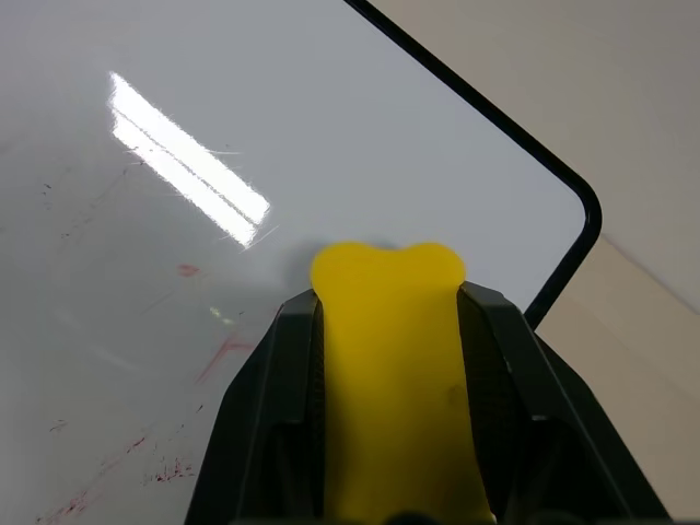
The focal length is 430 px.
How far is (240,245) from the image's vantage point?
11.7 centimetres

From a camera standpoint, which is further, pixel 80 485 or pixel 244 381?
pixel 80 485

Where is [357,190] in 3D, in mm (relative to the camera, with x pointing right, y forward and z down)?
(4, 124, -20)

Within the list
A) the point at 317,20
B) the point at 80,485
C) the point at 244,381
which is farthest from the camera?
the point at 317,20

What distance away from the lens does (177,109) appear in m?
0.124

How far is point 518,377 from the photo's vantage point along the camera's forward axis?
66 mm

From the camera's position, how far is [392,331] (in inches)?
3.63

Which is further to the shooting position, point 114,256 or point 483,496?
point 114,256

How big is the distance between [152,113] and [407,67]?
0.077 metres

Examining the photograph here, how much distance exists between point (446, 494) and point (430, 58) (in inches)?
4.71

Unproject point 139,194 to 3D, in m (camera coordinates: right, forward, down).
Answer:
(-0.056, 0.118, -0.019)

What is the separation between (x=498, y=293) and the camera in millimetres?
90

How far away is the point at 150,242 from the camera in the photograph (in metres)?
0.115

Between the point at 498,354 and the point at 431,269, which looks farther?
the point at 431,269

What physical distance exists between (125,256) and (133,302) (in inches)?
0.51

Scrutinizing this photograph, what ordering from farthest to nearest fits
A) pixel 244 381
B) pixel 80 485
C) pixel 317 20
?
pixel 317 20 > pixel 80 485 > pixel 244 381

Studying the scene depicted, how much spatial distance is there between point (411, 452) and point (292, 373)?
0.031 m

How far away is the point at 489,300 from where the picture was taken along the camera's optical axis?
0.085 metres

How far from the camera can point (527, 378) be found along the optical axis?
6.6 centimetres

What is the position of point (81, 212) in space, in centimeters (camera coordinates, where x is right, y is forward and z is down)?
(-7.1, 11.6, -1.3)

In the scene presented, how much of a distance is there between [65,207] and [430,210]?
101 millimetres

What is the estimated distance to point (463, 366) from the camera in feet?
0.293
